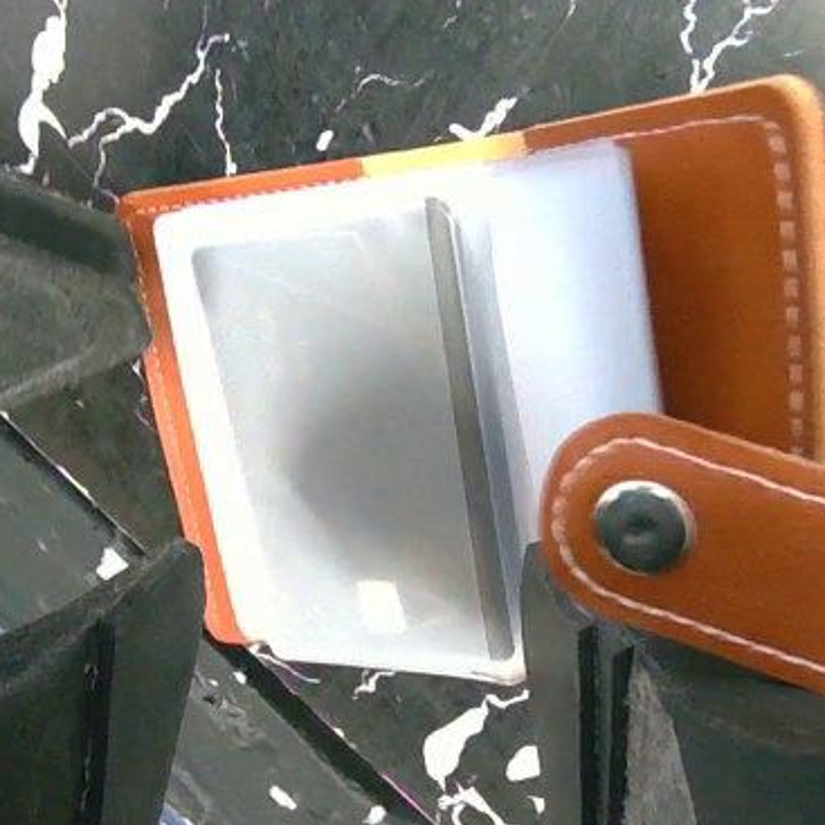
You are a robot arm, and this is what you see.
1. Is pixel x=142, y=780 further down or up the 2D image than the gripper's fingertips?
down
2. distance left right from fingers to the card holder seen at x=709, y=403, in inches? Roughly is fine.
right: 2
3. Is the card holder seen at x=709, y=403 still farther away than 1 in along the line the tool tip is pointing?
nope
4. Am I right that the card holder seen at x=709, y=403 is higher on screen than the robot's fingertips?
yep
